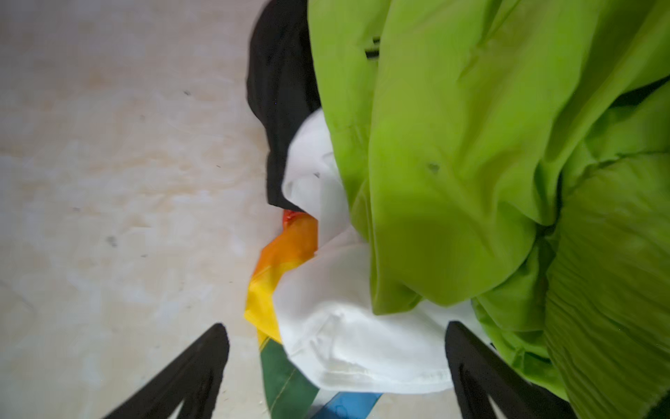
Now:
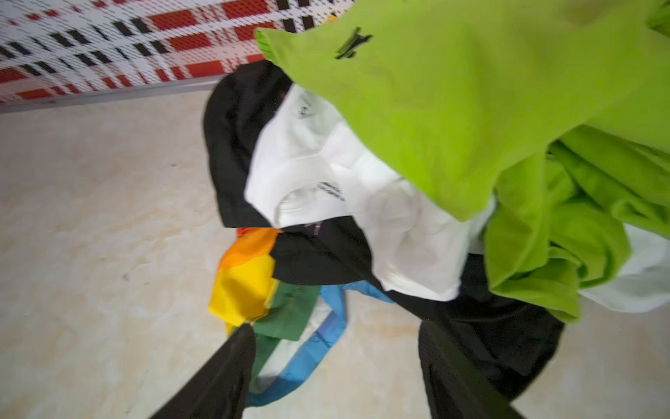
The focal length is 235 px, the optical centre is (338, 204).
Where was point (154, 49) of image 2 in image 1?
out of view
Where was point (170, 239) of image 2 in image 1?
[180, 199]
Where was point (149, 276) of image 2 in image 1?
[148, 245]
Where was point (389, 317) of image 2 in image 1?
hidden
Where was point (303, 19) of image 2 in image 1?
out of view
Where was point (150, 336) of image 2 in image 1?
[150, 330]
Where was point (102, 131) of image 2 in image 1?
[73, 15]
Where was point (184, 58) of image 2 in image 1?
out of view
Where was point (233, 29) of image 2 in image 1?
out of view
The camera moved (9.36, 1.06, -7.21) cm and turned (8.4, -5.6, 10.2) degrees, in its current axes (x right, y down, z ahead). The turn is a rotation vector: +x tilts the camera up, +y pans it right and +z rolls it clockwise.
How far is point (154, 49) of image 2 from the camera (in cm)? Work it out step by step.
Same point in image 1: out of view, so can't triangulate
Depth by eye: about 39.5 cm
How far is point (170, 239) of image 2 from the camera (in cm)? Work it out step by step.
Same point in image 1: (180, 199)
Lens distortion: small
With the camera's turn undone = (180, 199) rotated by (-8.4, 5.6, -10.2) degrees = (214, 258)
Parallax in x = 214 - 170 = 44 px
Pixels from centre = 214 - 338 = -124 px
Depth = (focal length * move right - pixels from centre * move ahead) / parallax = (235 * 9.36 - (-124) * (-7.21)) / 44 = (2199.6 - 894.04) / 44 = 1305.56 / 44 = 29.7 cm
